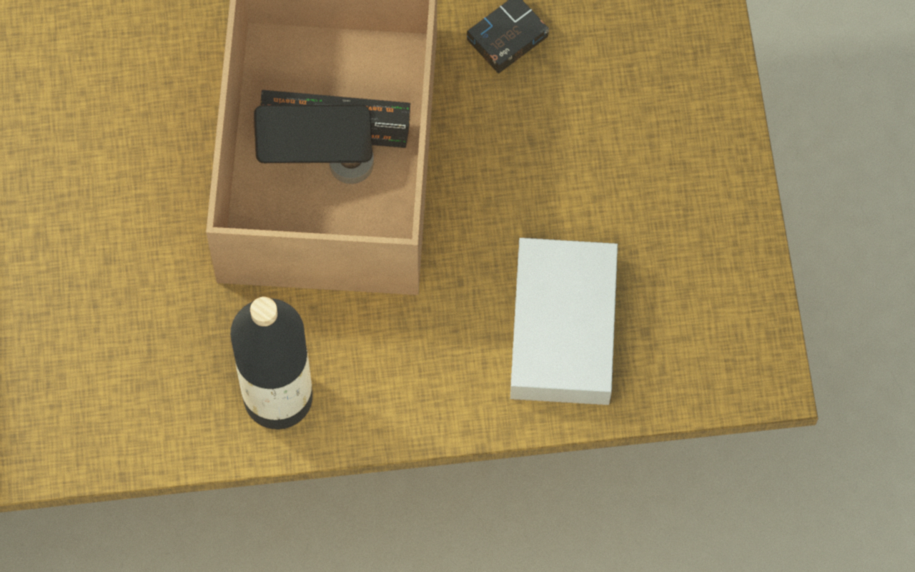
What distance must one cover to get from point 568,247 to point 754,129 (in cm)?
31.8

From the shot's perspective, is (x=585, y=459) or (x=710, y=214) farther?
(x=585, y=459)

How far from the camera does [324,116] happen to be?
3.41 m

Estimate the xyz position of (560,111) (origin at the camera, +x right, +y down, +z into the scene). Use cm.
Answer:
(13.6, -23.1, 351.1)

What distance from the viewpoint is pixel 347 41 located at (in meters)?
3.54

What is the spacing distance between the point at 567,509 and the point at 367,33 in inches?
33.22

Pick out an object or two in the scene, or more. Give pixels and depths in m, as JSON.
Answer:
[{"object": "bottle", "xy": [272, 362], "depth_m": 3.127}]

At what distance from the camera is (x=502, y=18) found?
3.53m

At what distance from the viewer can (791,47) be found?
4.25 metres

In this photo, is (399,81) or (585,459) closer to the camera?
(399,81)

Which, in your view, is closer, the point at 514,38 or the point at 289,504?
the point at 514,38

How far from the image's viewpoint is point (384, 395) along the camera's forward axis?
336.5 cm

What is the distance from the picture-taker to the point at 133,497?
10.952 ft

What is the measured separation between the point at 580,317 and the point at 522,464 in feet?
2.26

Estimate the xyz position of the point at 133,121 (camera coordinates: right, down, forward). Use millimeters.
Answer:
(-427, -216, 3500)

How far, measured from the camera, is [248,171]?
3472mm

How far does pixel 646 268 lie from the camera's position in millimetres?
3431

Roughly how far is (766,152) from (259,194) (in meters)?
0.67
